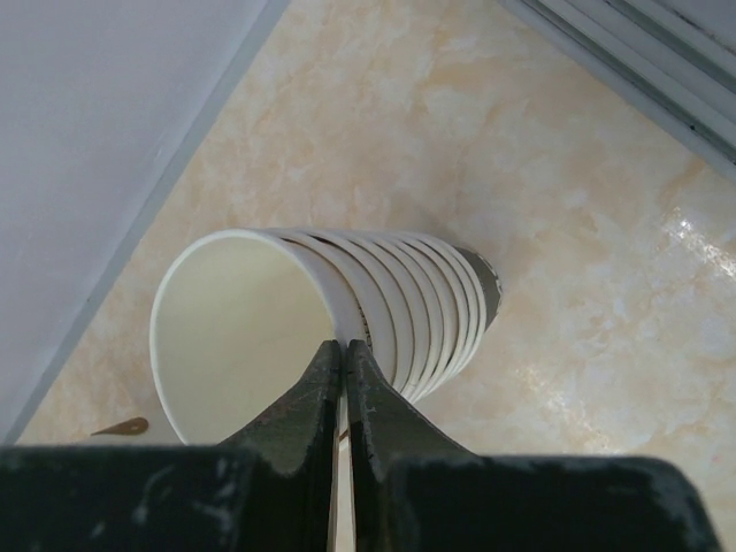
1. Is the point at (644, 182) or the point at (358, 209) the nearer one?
Closer: the point at (644, 182)
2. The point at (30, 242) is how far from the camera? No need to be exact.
I'd say 470 millimetres.
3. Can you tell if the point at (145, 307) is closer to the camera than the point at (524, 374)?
no
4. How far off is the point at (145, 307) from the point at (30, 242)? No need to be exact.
Around 125 millimetres, point to point.
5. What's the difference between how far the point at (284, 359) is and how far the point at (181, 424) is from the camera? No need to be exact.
About 32 millimetres.
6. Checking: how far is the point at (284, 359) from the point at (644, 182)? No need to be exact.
About 264 millimetres.
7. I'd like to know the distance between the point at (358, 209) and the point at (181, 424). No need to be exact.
About 268 millimetres.
